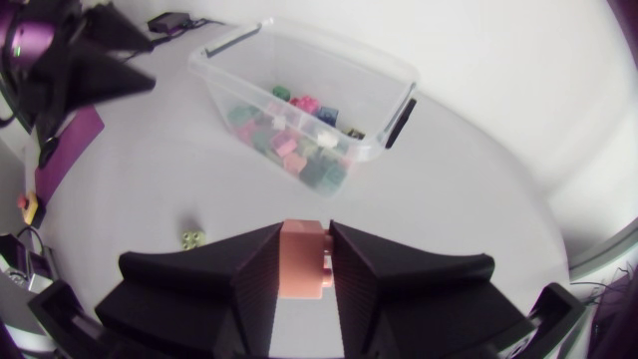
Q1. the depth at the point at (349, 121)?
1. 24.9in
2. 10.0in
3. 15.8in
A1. 3

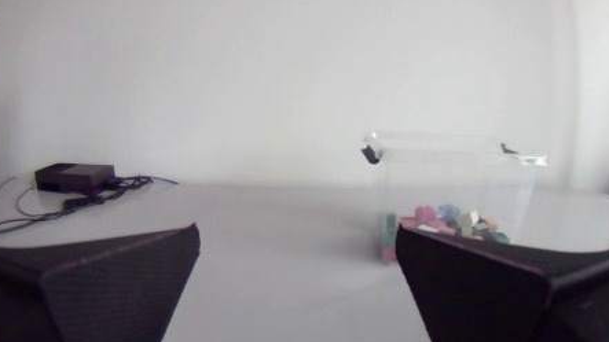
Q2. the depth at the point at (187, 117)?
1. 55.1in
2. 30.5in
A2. 2

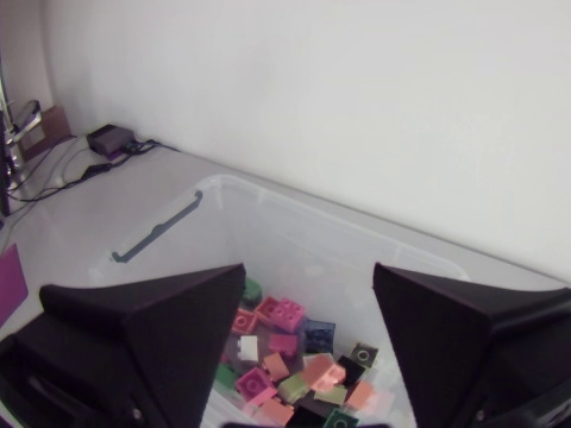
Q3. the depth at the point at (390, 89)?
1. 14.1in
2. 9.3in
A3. 1

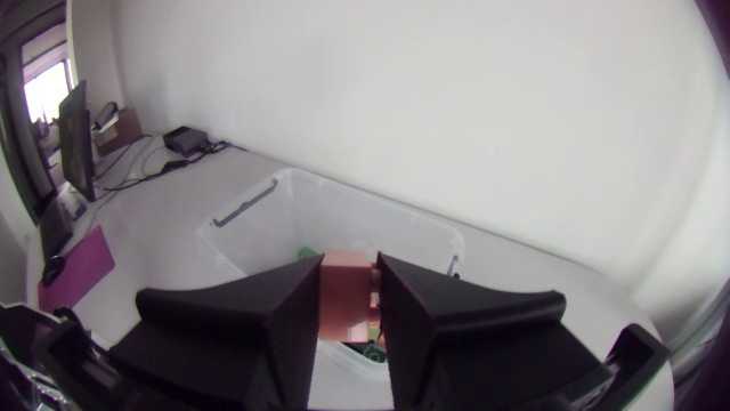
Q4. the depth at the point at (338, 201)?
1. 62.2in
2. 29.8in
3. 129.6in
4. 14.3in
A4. 4

